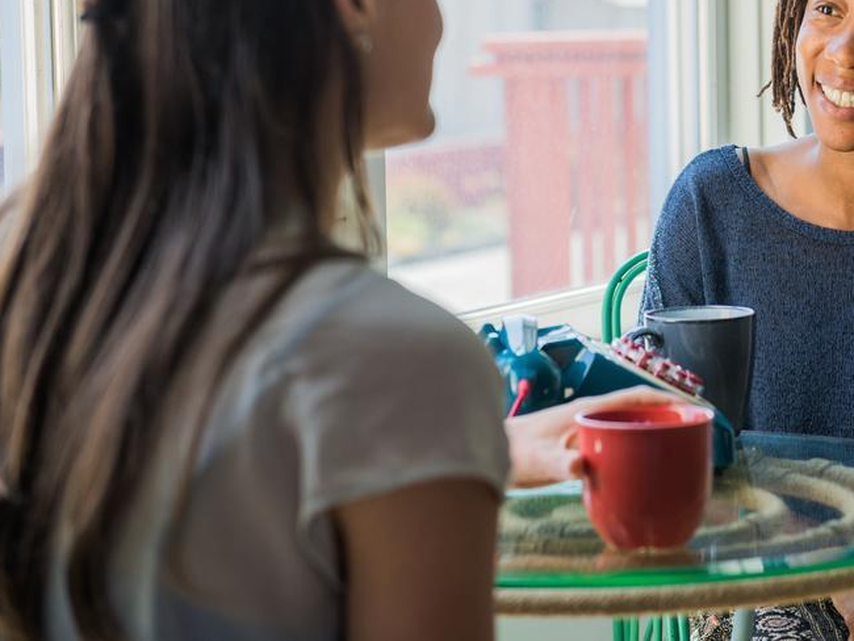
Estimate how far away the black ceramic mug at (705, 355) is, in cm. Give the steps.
Edge pixels: (627, 337), (755, 337)
Actual span ≈ 10.7 cm
Span in the image = 755 - 627 = 128 px
Focal length ≈ 1530 px
Depth = focal length * actual span / span in the image = 1530 * 10.7 / 128 = 127.9 cm
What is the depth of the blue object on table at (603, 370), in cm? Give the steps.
Edge pixels: (493, 355), (730, 421)
Actual span ≈ 20.1 cm
Span in the image = sqrt((730 - 493)^2 + (421 - 355)^2) = 246 px
Depth = focal length * actual span / span in the image = 1530 * 20.1 / 246 = 125.0 cm
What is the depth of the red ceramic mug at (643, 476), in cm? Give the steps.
Edge pixels: (645, 403), (645, 551)
Actual span ≈ 9.7 cm
Span in the image = 551 - 403 = 148 px
Depth = focal length * actual span / span in the image = 1530 * 9.7 / 148 = 100.3 cm
